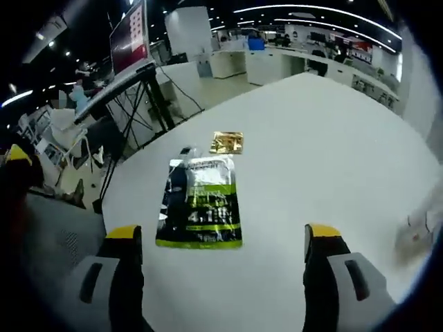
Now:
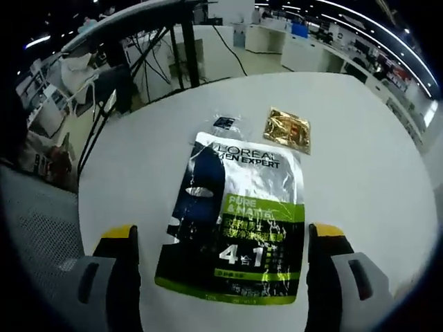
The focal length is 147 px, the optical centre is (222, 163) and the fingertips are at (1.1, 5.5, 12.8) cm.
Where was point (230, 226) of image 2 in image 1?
[192, 202]
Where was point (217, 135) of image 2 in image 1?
[181, 159]
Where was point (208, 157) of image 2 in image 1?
[177, 171]
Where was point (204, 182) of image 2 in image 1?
[177, 183]
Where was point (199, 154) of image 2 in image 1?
[172, 171]
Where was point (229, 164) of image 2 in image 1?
[188, 172]
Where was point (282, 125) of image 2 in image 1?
[222, 141]
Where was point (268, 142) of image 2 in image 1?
[212, 154]
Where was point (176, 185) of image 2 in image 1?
[162, 190]
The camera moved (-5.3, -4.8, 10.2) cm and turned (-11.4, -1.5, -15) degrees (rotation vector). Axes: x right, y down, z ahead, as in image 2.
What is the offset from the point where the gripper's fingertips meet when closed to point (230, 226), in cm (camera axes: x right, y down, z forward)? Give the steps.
In image 1: (192, 202)
Lens distortion: small
With the camera's turn undone = (192, 202) rotated by (11.4, 1.5, 15) degrees = (192, 164)
Shift in y = 164 − 226 = -62 px
Pixels from centre = 164 − 163 = 1 px
Depth = (focal length × move down − pixels from centre × move ahead) ÷ shift = (147 × (-4.8) − 1 × 10.2) ÷ (-62) = (-705.6 − 10.2) ÷ (-62) = -715.8 ÷ (-62) = 11.5 cm
Right of the camera ≈ 0.7 cm
Down from the camera ≈ 5.2 cm
Offset = (right, down, depth) − fingertips = (0.7, 5.2, 11.5) − (1.1, 5.5, 12.8) = (-0.4, -0.3, -1.3) cm
Between the fingers? yes
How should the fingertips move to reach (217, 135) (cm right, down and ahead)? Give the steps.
In image 1: (181, 159)
Lens distortion: small
With the camera's turn undone = (181, 159) rotated by (11.4, 1.5, 15) degrees = (190, 119)
Shift in x = 190 − 217 = -27 px
Pixels from centre = 190 − 222 = -32 px
Depth = (focal length × move right − pixels from centre × move ahead) ÷ shift = (147 × (-5.3) − (-32) × 10.2) ÷ (-27) = (-779.1 − (-326.4)) ÷ (-27) = -452.7 ÷ (-27) = 16.8 cm
Right of the camera = (x − centre x) × depth ÷ focal length = (217 − 222) × 16.8 ÷ 147 = -0.6 cm
Down from the camera = (y − centre y) × depth ÷ focal length = (135 − 163) × 16.8 ÷ 147 = -3.2 cm
Offset = (right, down, depth) − fingertips = (-0.6, -3.2, 16.8) − (1.1, 5.5, 12.8) = (-1.7, -8.7, 4.0) cm
Between the fingers? no
